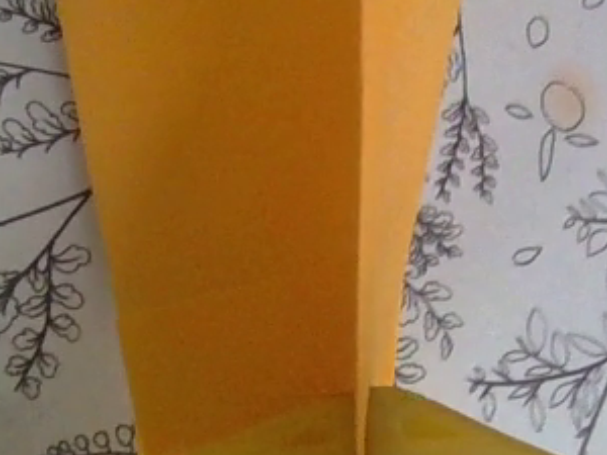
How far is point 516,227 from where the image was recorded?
4.87 inches

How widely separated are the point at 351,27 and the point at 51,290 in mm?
49

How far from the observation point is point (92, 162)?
0.327 feet

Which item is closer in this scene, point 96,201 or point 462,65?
point 96,201

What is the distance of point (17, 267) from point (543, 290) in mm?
76

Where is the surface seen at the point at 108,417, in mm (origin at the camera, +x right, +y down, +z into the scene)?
(-23, 23, 99)

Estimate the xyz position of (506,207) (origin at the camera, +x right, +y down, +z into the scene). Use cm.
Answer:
(3.2, -0.3, 12.4)

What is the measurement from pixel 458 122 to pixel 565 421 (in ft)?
0.159

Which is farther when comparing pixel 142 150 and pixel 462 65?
pixel 462 65

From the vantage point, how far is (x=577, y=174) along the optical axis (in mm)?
130

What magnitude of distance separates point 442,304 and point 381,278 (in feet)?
0.053

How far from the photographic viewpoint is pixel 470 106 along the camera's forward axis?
125mm

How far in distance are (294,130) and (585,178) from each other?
6.0 cm

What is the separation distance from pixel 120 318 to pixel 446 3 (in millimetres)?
66

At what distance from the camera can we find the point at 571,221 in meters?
0.128

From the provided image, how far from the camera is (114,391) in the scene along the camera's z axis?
0.327ft

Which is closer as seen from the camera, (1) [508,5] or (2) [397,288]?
(2) [397,288]

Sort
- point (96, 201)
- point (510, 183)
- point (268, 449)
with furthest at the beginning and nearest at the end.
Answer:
point (510, 183)
point (96, 201)
point (268, 449)

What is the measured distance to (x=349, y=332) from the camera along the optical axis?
9.6cm

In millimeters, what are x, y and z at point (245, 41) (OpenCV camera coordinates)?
(-7, -23, 95)

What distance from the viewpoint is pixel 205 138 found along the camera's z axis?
9.6cm

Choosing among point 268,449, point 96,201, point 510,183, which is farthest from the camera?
point 510,183

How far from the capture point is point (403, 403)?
0.088 m
